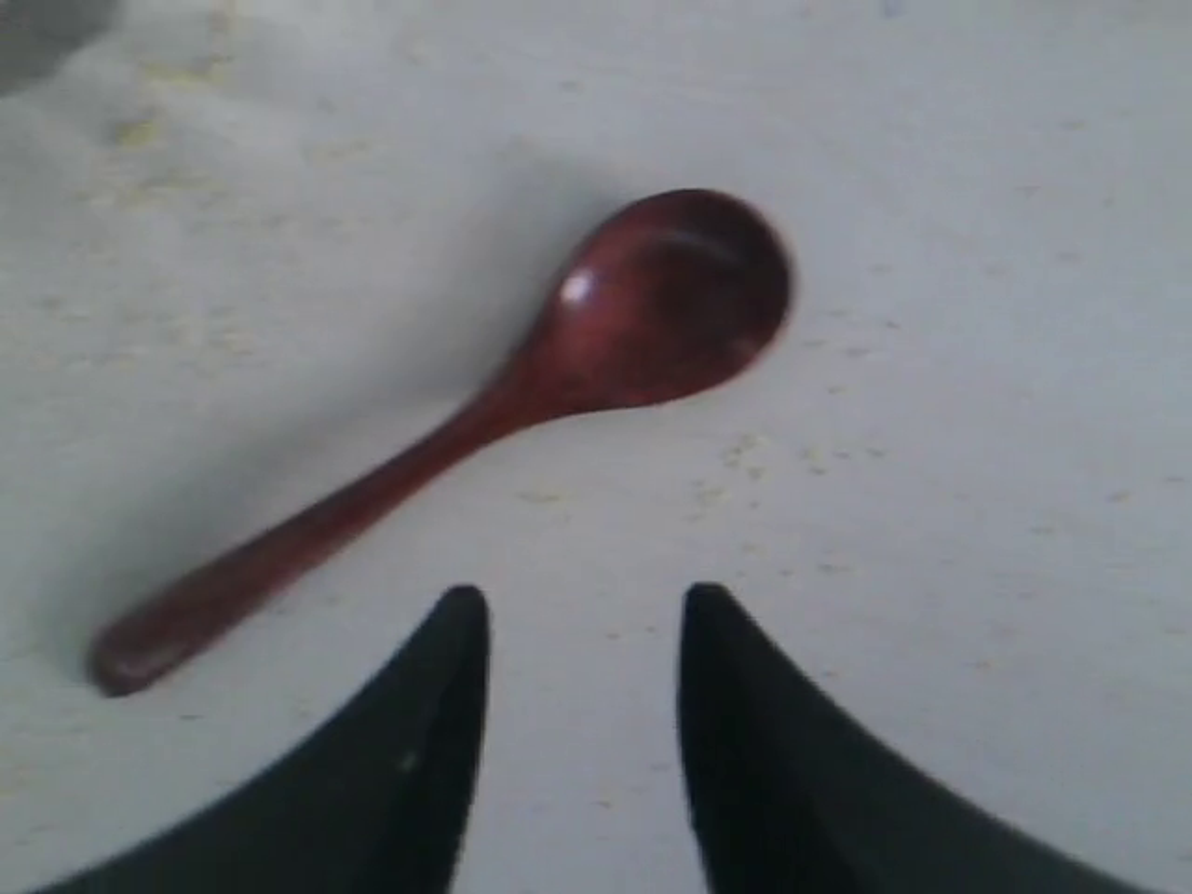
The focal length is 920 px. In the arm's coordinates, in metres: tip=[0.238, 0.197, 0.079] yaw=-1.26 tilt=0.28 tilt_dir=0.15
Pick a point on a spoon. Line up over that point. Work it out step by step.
Spoon: pixel (673, 297)
Where the gripper would land: (564, 516)
Offset right in the picture ≈ 0.022 m
Offset up in the picture ≈ 0.050 m
Picture right, in the arm's axes = (cos(yaw), sin(yaw)) = (cos(-1.26), sin(-1.26)) = (0.306, -0.952)
Picture up, in the arm's axes = (-sin(yaw), cos(yaw)) = (0.952, 0.306)
Move = offset right × picture right + offset up × picture up = 0.022 × (0.306, -0.952) + 0.050 × (0.952, 0.306) = (0.054, -0.006) m
Goal = tip + move = (0.238, 0.197) + (0.054, -0.006) = (0.292, 0.191) m
Distance to move = √(0.054² + (-0.006)²) = 0.054 m
Lined up before the move (within 0.02 m)? 0.054 ≥ 0.02, so no
